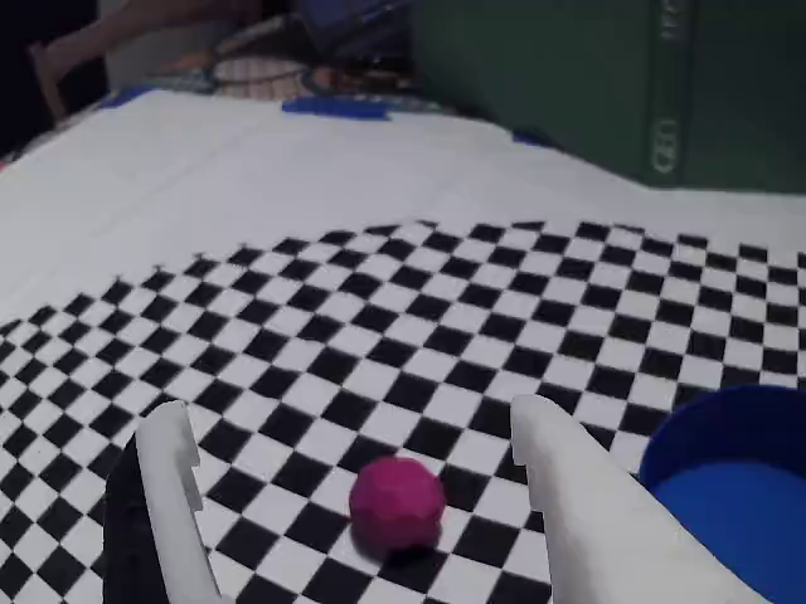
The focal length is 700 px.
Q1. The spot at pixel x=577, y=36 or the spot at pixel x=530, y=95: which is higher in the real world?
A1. the spot at pixel x=577, y=36

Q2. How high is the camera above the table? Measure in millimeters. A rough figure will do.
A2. ~213 mm

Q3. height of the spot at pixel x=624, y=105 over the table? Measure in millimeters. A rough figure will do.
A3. ~54 mm

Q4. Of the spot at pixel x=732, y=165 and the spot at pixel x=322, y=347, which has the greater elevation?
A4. the spot at pixel x=732, y=165

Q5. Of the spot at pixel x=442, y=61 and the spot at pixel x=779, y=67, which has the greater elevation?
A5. the spot at pixel x=779, y=67

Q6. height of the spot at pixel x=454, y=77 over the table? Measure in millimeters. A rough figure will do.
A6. ~31 mm

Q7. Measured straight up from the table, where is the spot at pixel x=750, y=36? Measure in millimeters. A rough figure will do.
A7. ~119 mm

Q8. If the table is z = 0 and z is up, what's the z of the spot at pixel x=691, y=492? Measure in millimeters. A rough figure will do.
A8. ~0 mm

